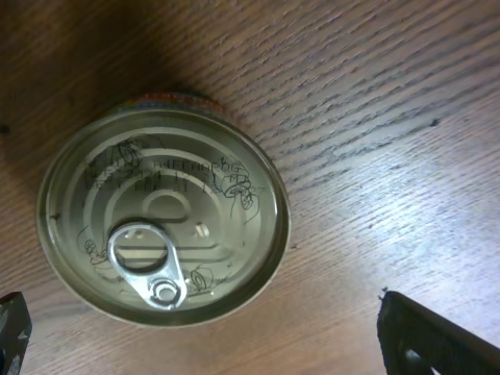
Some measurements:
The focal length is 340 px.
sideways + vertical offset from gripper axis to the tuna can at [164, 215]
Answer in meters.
Left: 0.013 meters, up: 0.020 meters
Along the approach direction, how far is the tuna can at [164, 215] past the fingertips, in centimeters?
1.9 centimeters
